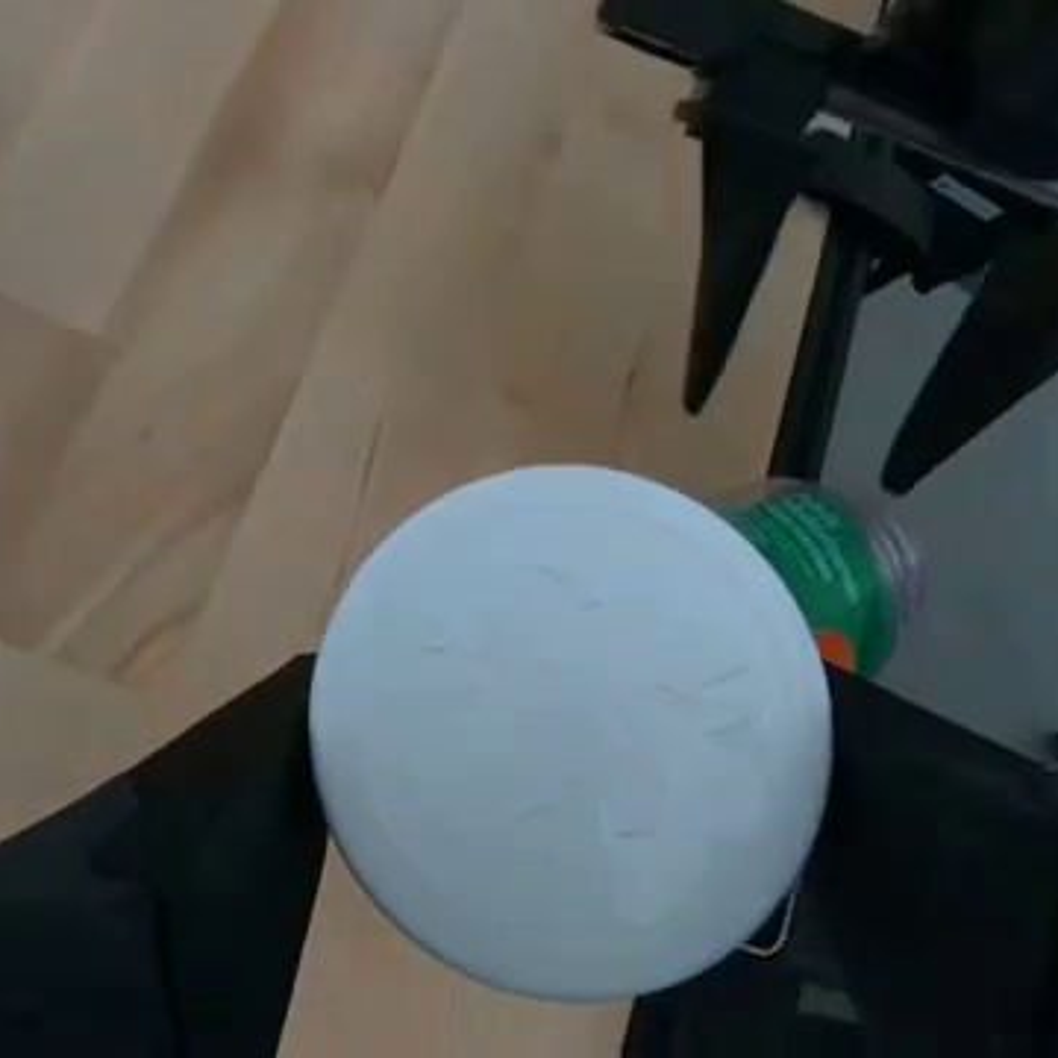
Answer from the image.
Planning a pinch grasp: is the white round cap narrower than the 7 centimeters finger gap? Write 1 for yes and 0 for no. 1
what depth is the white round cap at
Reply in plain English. The depth is 8.6 centimeters.
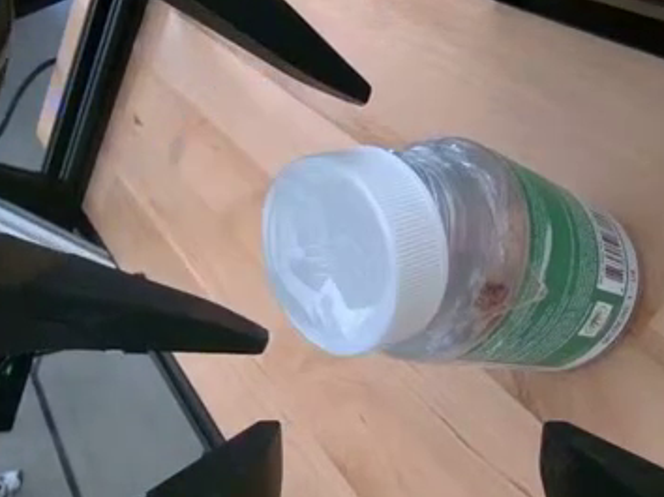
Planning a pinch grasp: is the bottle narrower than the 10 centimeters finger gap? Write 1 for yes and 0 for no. 1
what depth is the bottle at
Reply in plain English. The depth is 13.9 centimeters.
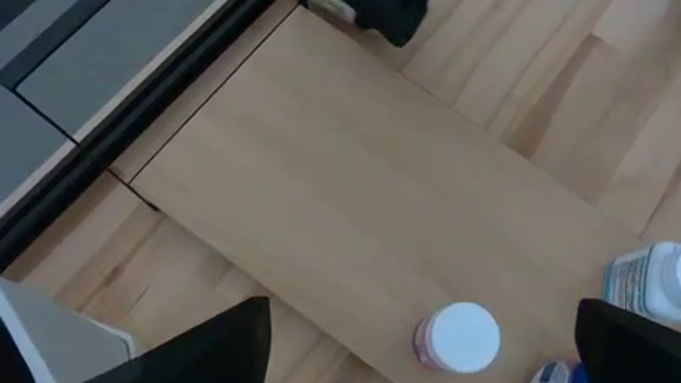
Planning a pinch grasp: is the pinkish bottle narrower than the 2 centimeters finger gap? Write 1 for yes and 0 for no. 0
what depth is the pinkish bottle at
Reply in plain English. The depth is 26.4 centimeters.
